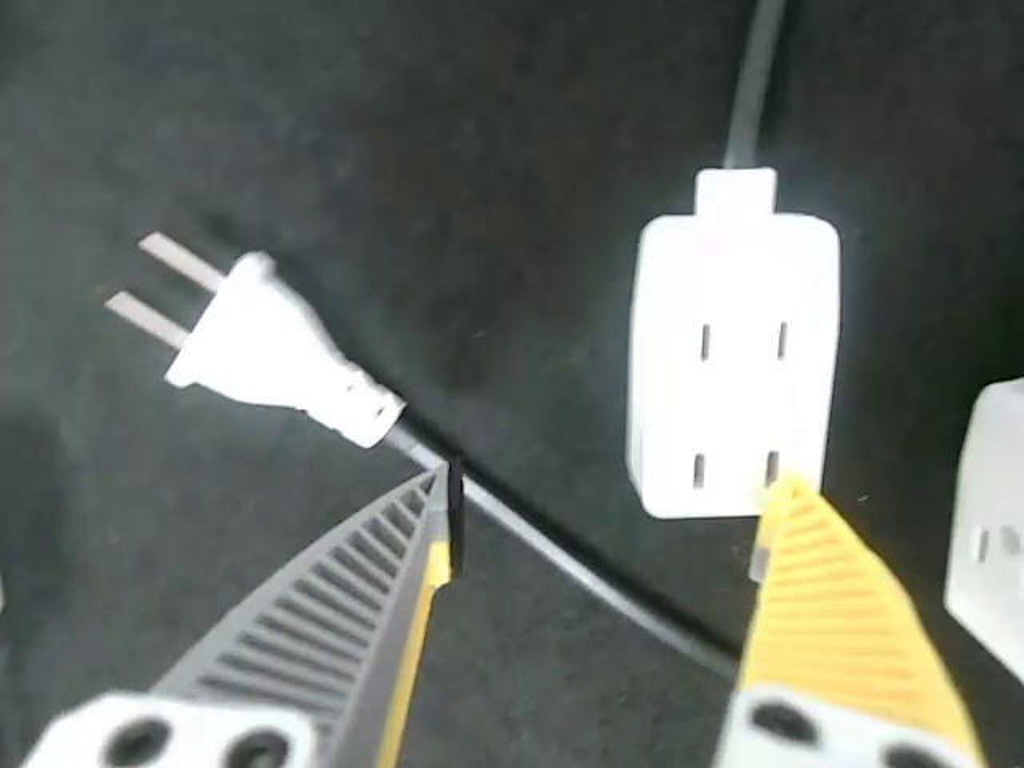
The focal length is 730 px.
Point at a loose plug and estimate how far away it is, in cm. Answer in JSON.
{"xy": [256, 348], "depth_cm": 12.6}
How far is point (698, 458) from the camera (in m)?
0.117
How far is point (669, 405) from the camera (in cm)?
11.5
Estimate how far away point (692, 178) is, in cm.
12.2
